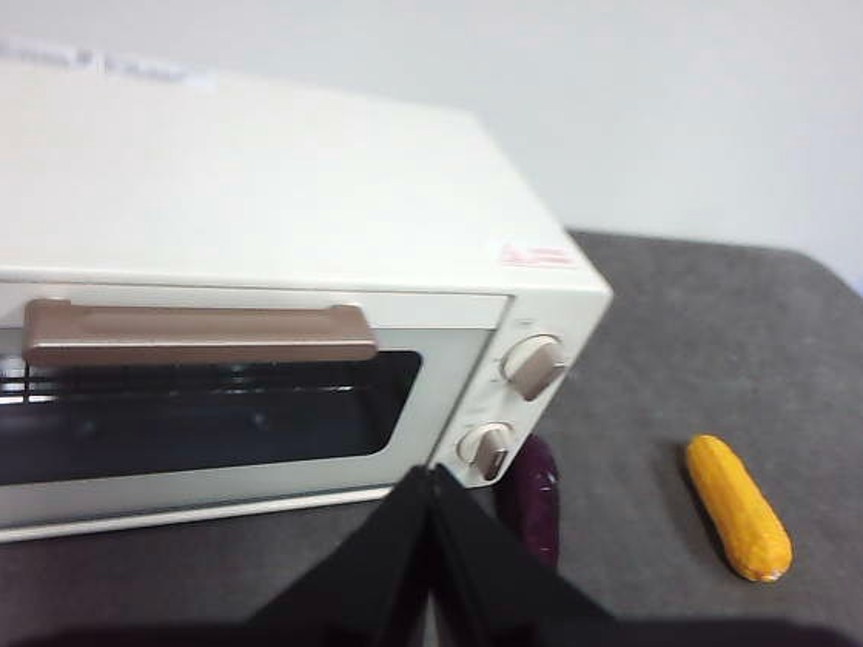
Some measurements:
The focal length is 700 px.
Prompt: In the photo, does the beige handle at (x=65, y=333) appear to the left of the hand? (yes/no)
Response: Yes

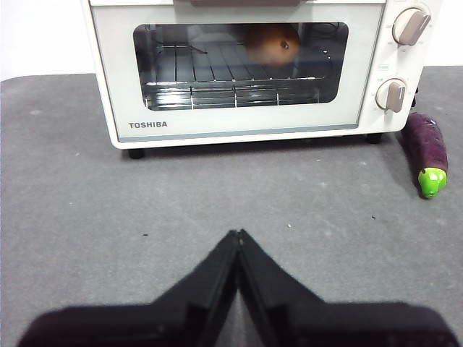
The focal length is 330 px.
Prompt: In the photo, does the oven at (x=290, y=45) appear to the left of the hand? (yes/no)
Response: No

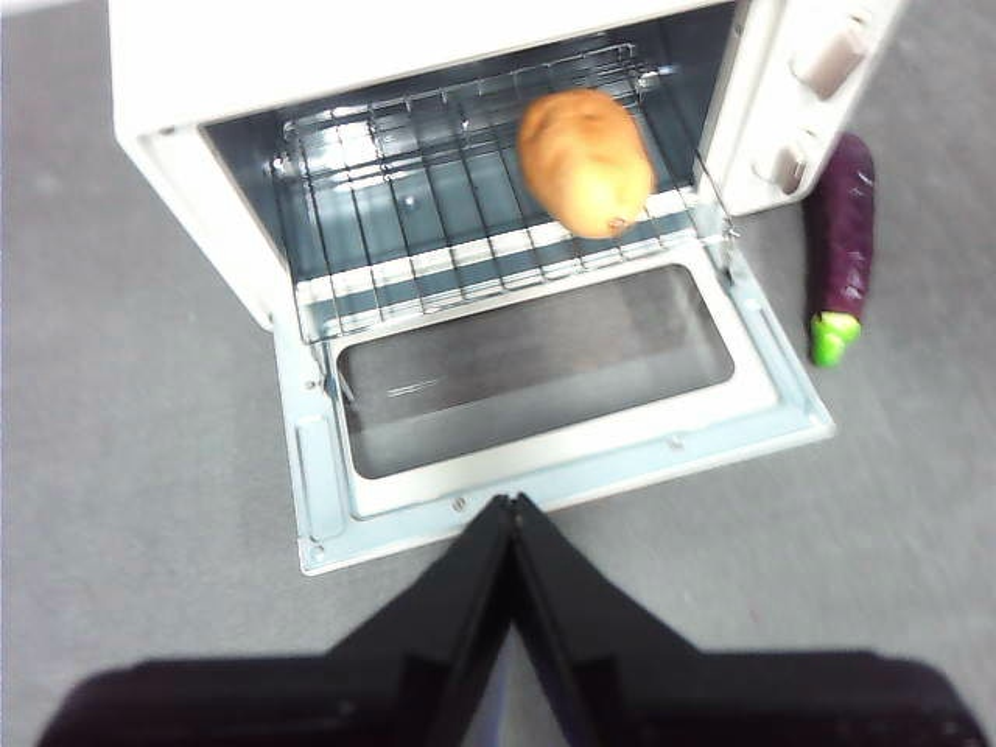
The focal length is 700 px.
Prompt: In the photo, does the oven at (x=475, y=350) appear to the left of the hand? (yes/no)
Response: Yes

